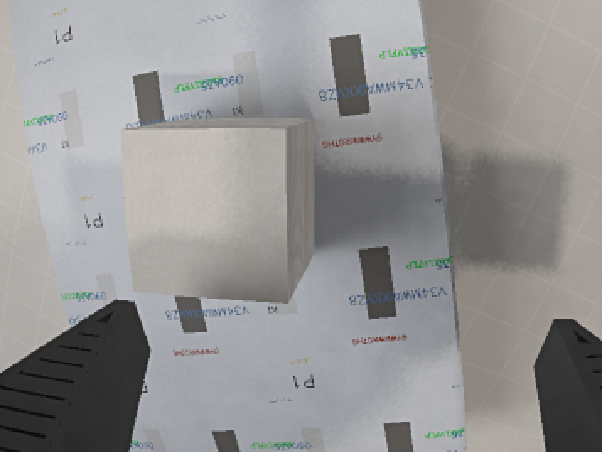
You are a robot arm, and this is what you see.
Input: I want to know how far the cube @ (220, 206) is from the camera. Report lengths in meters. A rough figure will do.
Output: Its depth is about 0.11 m.
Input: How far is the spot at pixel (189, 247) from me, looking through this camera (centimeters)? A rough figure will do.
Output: Roughly 12 cm.
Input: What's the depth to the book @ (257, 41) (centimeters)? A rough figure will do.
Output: The book @ (257, 41) sits about 14 cm away.
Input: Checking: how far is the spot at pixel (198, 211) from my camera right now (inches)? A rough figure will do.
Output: 5 in, roughly.
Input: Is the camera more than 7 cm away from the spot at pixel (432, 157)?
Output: Yes
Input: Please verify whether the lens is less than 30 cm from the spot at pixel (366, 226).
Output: Yes
